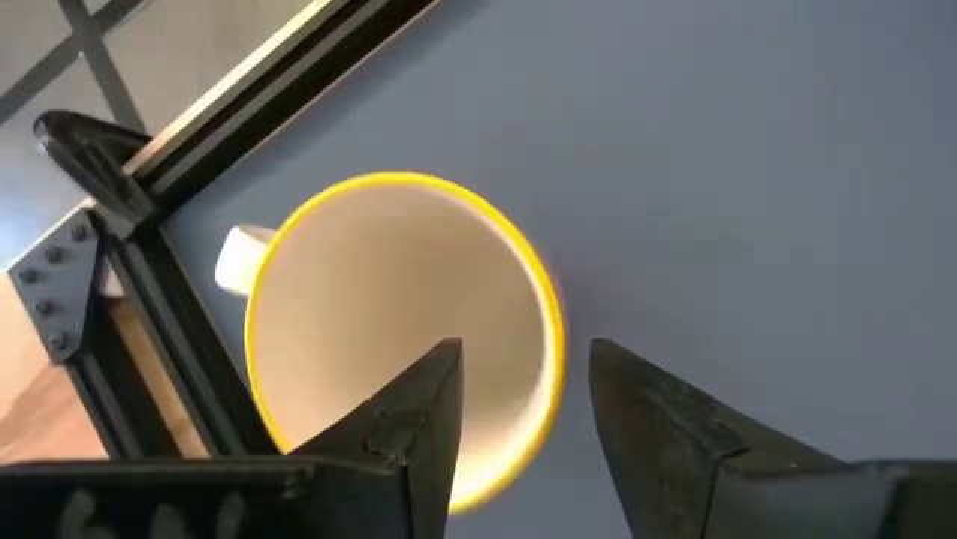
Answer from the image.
Query: in the cam frame, jaws up or down toward the black frame rail at (286, 68)
Result: Up.
Query: So if I just push forward from here, do I pass within 21 mm of the yellow-rimmed cream mug at (392, 306)? True or false?
Result: False.
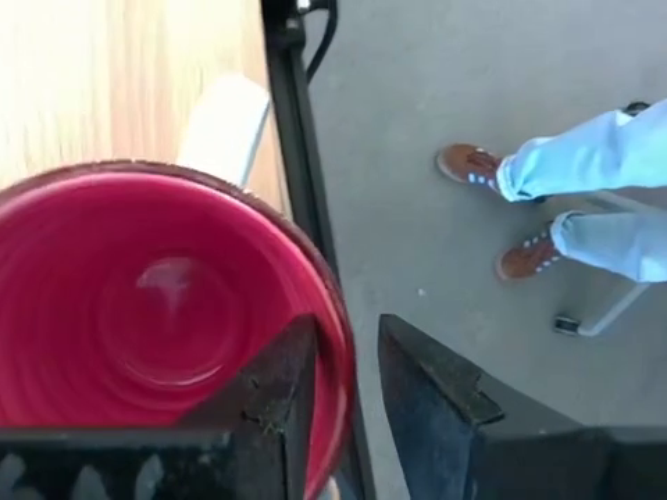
Query: in the cam frame, jaws up or down toward the black frame rail at (296, 153)
Result: Up.
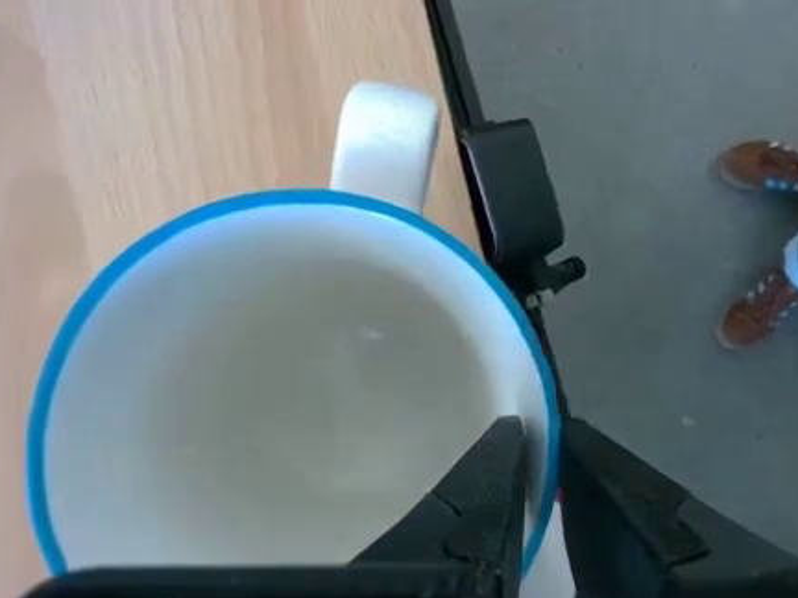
Query: in the cam frame, jaws up or down toward the clamp at (510, 176)
Result: Up.
